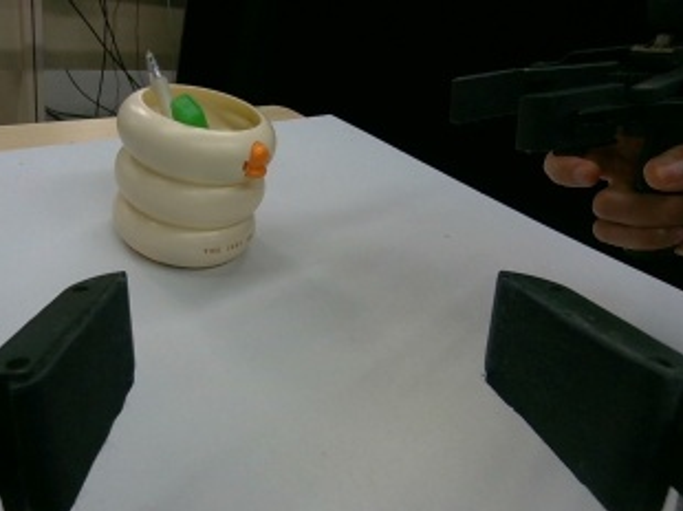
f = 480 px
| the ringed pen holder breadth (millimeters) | 94 |
